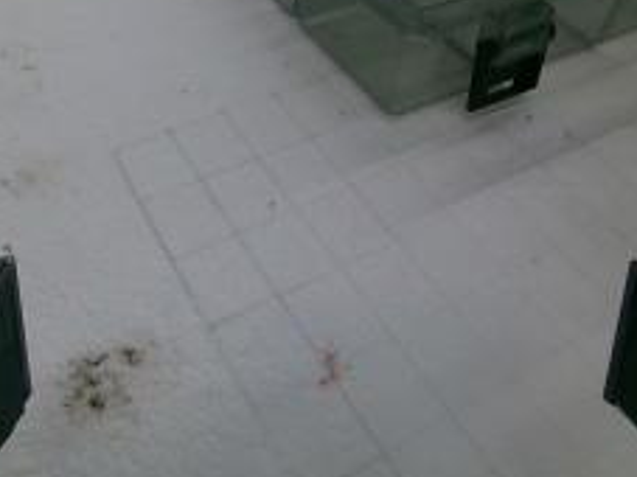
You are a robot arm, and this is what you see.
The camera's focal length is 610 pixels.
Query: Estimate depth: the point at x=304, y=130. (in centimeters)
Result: I'd estimate 20.2 centimeters.
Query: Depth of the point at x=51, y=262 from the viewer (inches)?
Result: Close to 6.3 inches.
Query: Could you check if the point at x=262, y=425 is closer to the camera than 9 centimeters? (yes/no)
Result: no
